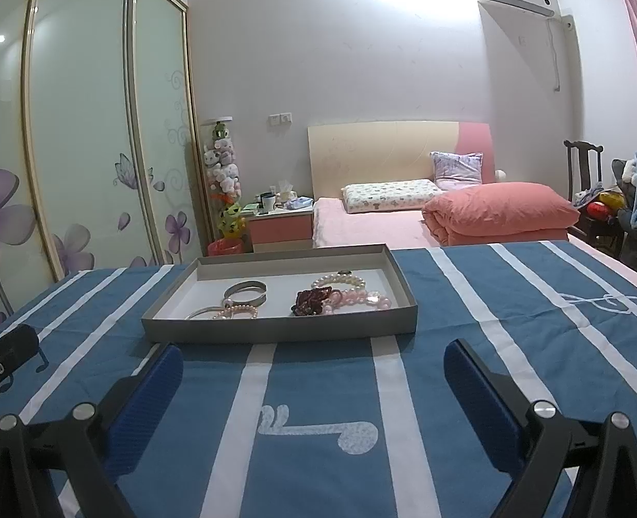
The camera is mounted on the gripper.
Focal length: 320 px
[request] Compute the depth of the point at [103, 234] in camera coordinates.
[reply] It's 47 in away.
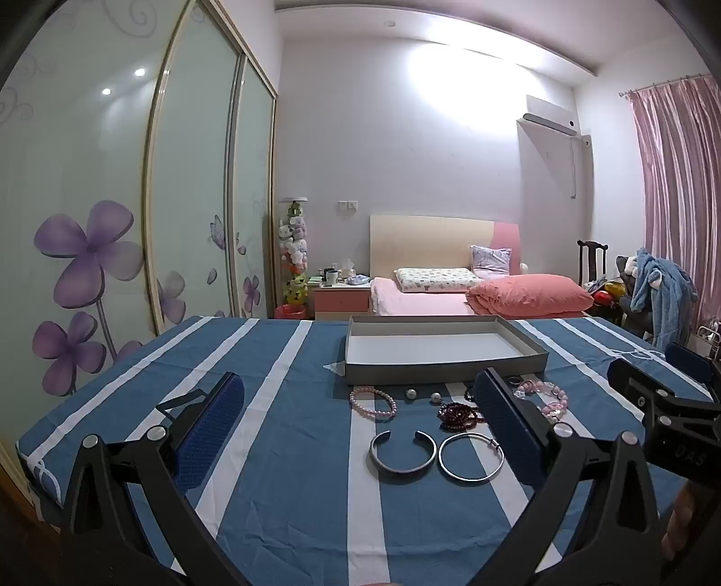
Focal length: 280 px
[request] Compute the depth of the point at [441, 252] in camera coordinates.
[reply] It's 93 in away.
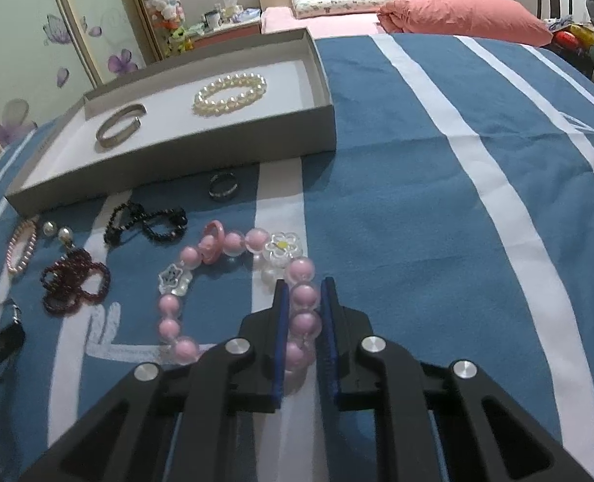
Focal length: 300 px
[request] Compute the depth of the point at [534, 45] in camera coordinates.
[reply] It's 28 in away.
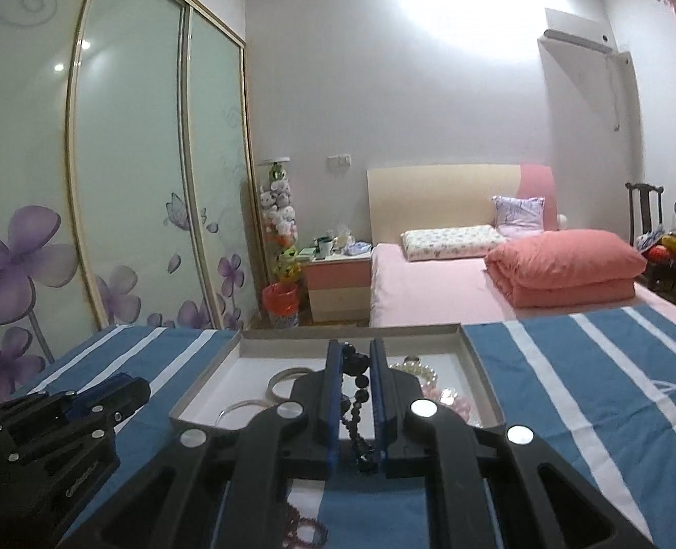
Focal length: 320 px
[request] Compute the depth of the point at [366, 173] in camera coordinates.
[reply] It's 86 in away.
